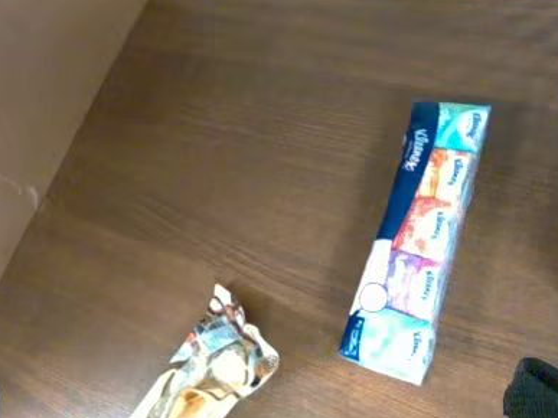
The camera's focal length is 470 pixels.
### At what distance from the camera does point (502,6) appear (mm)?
Point (502,6) sits about 560 mm away.

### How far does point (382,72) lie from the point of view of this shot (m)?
0.575 m.

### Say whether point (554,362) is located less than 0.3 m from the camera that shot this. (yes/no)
No.

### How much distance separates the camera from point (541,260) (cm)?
Estimated at 44.3 cm.

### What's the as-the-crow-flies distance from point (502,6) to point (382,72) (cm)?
Roughly 15.7 cm in a straight line.

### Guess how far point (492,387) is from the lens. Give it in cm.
It's about 41.5 cm away.

